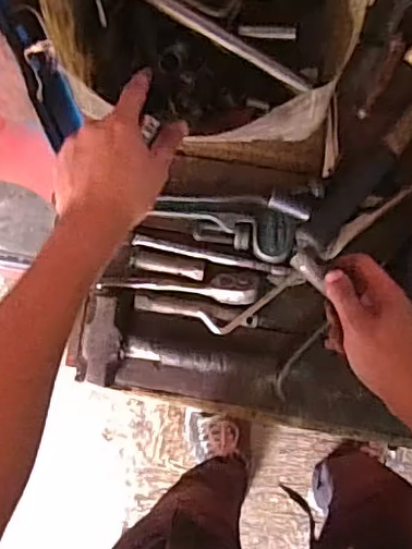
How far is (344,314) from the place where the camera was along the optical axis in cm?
52.3

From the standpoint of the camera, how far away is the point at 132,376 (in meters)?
0.762

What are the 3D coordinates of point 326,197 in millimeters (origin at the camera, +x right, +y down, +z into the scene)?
(134, -86, 716)

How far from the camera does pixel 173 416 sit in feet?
4.630

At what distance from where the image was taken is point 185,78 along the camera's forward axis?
28.88 inches

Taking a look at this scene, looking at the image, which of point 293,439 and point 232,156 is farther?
point 293,439

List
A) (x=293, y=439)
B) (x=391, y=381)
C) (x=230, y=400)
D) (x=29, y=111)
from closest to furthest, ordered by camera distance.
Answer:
(x=391, y=381)
(x=29, y=111)
(x=230, y=400)
(x=293, y=439)

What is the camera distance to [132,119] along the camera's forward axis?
20.38 inches

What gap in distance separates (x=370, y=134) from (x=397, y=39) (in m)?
0.111

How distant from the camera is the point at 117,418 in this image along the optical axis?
147.6 cm

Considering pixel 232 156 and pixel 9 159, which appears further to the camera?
pixel 9 159

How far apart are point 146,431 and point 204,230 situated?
788 mm

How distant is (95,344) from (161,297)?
0.096 metres

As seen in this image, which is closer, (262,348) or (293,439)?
(262,348)

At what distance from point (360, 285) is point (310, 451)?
93.4 centimetres

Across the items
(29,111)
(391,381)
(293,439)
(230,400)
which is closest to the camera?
(391,381)

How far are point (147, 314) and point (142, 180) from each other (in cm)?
27.6

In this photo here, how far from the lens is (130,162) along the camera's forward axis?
0.503 metres

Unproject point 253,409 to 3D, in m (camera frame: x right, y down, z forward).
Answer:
(0.057, 0.162, 0.764)

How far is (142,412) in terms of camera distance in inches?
55.55

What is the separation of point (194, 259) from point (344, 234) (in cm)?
17.7

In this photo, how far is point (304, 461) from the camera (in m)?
1.397

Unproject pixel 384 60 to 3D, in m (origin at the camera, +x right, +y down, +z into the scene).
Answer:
(0.207, -0.249, 0.752)
